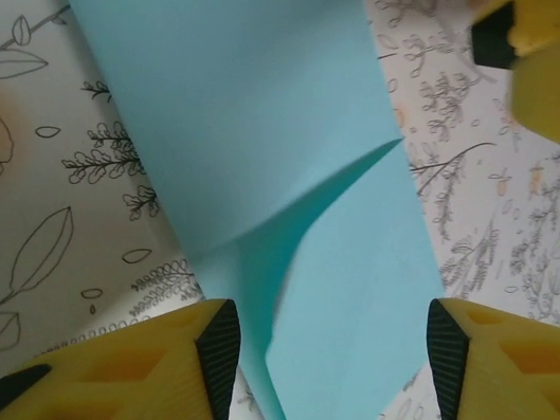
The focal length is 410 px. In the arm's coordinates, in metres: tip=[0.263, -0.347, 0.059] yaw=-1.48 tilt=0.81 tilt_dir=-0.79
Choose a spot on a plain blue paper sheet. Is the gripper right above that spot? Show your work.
Plain blue paper sheet: at (223, 20)
Going straight down, the gripper lands at: (246, 282)
Error right in the picture ≈ -0.009 m
Error up in the picture ≈ 0.079 m
Picture right, in the arm's axes = (cos(yaw), sin(yaw)) = (cos(-1.48), sin(-1.48)) = (0.091, -0.996)
Picture up, in the arm's axes = (-sin(yaw), cos(yaw)) = (0.996, 0.091)
Move = error right · picture right + error up · picture up = -0.009 · (0.091, -0.996) + 0.079 · (0.996, 0.091) = (0.078, 0.016) m
New position = tip + move = (0.263, -0.347) + (0.078, 0.016) = (0.341, -0.331) m
Length of the move = √(0.078² + 0.016²) = 0.080 m
Lined up (within 0.02 m)? 0.080 ≥ 0.02, so no
